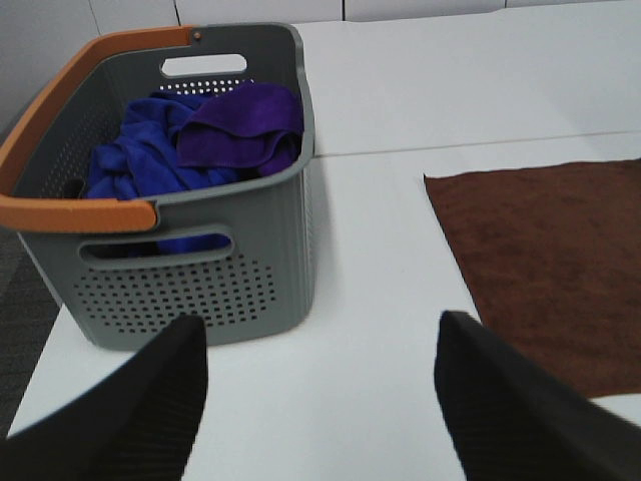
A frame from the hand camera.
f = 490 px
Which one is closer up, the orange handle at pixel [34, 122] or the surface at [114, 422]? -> The surface at [114, 422]
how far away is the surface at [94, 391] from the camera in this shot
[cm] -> 8.4 cm
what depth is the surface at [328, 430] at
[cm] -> 42.1 cm
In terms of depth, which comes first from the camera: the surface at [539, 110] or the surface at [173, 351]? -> The surface at [173, 351]
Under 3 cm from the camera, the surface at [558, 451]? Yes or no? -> No
